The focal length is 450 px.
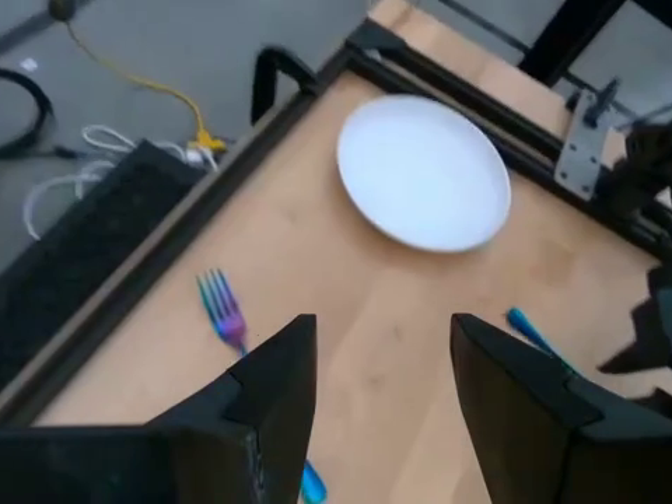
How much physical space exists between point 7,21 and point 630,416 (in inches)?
78.27

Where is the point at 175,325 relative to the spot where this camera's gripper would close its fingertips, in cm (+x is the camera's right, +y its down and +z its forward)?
(-14.4, 4.0, 26.4)

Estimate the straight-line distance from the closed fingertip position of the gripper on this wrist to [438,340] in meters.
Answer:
0.329

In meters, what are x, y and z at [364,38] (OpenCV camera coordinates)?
(0.035, -0.261, 0.554)

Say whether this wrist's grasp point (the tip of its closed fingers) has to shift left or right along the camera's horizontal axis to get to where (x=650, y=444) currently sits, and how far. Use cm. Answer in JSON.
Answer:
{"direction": "right", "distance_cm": 1.9}

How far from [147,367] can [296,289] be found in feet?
0.446

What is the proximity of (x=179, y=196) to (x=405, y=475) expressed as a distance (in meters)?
0.544

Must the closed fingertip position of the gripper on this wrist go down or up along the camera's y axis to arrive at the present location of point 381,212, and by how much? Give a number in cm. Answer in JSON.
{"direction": "up", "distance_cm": 6.0}

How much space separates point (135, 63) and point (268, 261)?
146.2cm

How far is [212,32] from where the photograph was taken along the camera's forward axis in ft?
5.633

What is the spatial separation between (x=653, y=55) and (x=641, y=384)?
2491mm

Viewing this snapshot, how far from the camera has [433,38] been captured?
0.619m

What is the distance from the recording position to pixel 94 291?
63.2 centimetres

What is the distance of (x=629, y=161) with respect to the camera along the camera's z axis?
1.604ft

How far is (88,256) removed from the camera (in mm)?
652

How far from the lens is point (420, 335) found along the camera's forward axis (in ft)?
1.374

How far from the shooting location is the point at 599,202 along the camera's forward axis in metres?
0.528

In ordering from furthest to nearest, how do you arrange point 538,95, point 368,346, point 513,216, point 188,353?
1. point 538,95
2. point 513,216
3. point 368,346
4. point 188,353

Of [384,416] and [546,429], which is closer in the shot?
[546,429]

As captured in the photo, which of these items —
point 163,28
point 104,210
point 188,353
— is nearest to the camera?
point 188,353

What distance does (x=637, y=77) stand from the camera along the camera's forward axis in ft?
6.938

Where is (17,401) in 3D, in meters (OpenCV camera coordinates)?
(-0.218, 0.102, 0.314)

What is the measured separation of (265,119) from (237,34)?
4.831ft

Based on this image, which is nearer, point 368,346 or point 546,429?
point 546,429

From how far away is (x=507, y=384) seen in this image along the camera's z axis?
0.250 feet

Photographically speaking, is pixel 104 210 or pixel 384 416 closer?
pixel 384 416

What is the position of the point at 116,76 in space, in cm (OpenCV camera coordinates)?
(-72.1, -57.9, 151.6)
